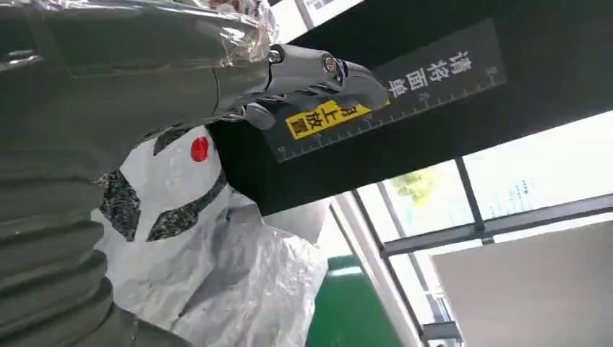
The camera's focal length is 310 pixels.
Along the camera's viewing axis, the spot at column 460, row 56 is 21.5 cm out.
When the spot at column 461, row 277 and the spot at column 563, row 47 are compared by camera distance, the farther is the spot at column 461, row 277.
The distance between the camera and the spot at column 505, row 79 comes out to 21.3 cm.
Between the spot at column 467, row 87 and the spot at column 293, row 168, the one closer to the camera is the spot at column 467, row 87.
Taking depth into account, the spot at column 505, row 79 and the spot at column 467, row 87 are 2.4 cm apart.
